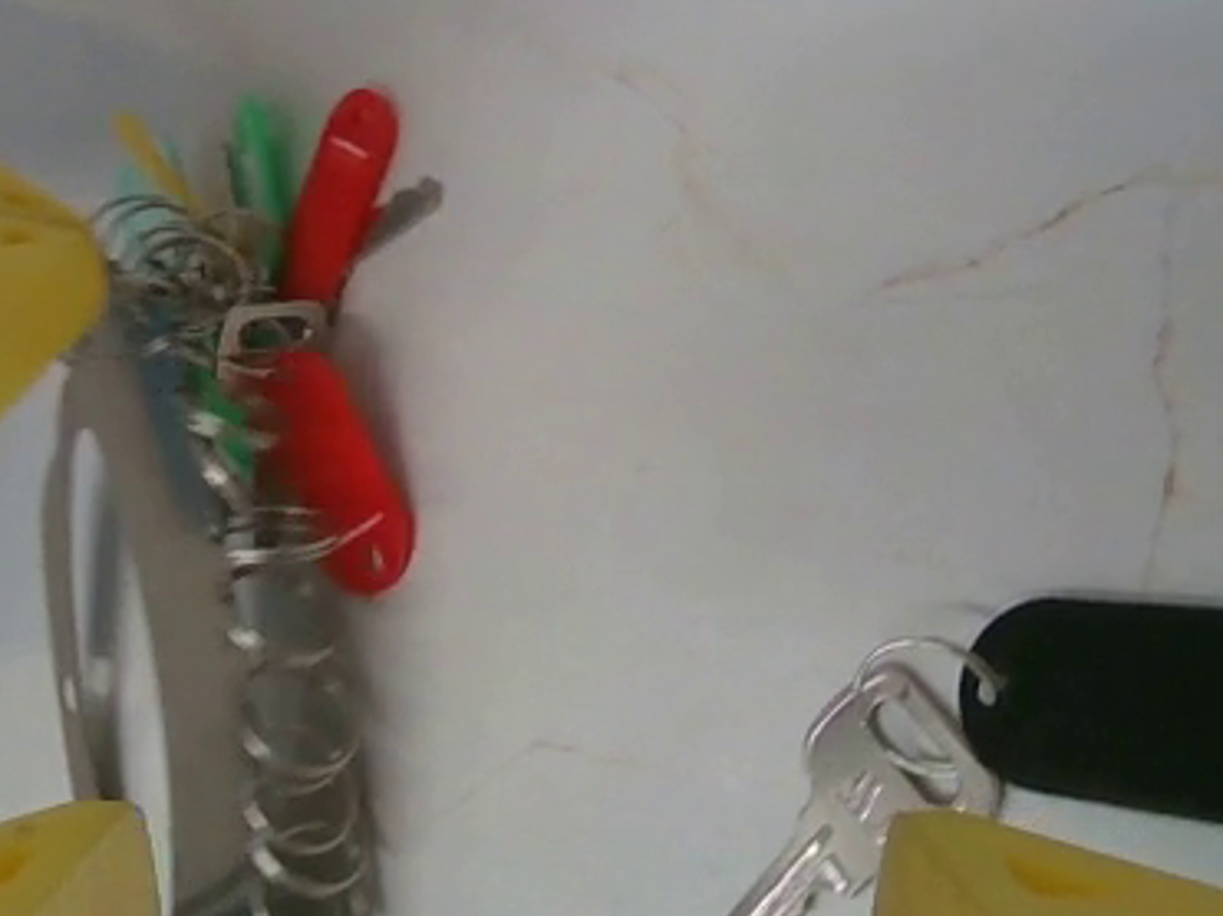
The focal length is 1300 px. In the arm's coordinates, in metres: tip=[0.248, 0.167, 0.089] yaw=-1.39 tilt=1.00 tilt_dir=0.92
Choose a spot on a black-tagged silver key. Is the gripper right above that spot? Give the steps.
Black-tagged silver key: pixel (1198, 719)
Spot straight below the gripper: (998, 799)
Gap right in the image ≈ 0.022 m
Gap up in the image ≈ 0.009 m
Image right, in the arm's axes = (cos(yaw), sin(yaw)) = (cos(-1.39), sin(-1.39)) = (0.180, -0.984)
Image up, in the arm's axes = (-sin(yaw), cos(yaw)) = (0.984, 0.180)
Move = gap right × image right + gap up × image up = 0.022 × (0.180, -0.984) + 0.009 × (0.984, 0.180) = (0.013, -0.020) m
Goal = tip + move = (0.248, 0.167) + (0.013, -0.020) = (0.261, 0.147) m
Distance to move = √(0.013² + (-0.020)²) = 0.024 m
Lined up (within 0.02 m)? 0.024 ≥ 0.02, so no
